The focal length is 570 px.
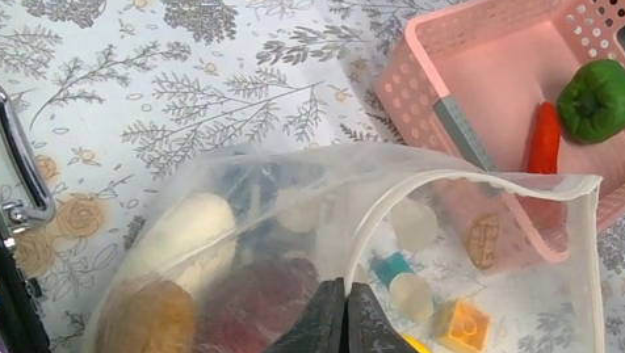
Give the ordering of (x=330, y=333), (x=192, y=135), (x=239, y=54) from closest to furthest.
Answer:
1. (x=330, y=333)
2. (x=192, y=135)
3. (x=239, y=54)

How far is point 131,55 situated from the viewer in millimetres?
430

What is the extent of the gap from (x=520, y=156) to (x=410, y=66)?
0.544 feet

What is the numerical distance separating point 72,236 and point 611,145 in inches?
20.18

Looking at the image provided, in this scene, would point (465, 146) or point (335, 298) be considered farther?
point (465, 146)

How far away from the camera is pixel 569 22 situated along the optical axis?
609 millimetres

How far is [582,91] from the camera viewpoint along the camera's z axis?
1.722ft

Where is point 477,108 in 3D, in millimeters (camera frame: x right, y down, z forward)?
(155, -64, 527)

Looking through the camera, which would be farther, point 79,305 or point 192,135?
point 192,135

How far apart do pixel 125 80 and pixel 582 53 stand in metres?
0.468

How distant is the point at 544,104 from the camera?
1.801ft

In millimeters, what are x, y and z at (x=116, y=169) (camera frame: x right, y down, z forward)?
(-131, -4, 391)

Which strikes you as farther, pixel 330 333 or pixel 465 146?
pixel 465 146

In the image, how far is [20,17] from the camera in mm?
413

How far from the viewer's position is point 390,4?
1.789ft

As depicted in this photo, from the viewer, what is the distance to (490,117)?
52.8 cm

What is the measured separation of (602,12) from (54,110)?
527mm

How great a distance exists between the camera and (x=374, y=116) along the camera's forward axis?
19.12 inches

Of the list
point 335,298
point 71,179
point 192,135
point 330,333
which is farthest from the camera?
point 192,135

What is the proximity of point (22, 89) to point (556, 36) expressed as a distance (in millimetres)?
517

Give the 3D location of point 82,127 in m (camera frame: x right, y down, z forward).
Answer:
(-0.154, -0.032, 0.395)

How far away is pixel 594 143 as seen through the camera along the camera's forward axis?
555 mm

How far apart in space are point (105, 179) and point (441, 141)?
0.244 m
